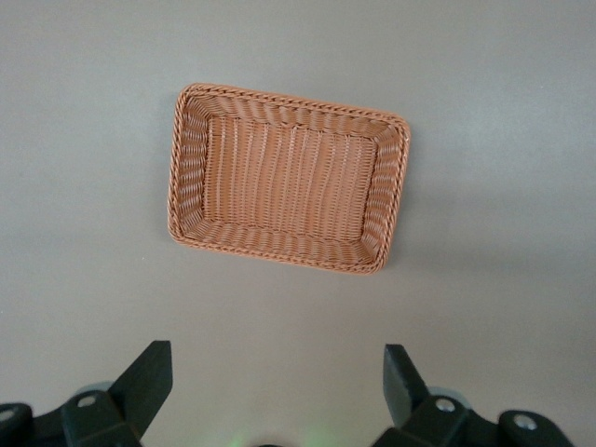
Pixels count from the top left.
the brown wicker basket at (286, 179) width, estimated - 24.3 cm
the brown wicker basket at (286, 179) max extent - 34.4 cm
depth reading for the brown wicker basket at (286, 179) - 59.6 cm
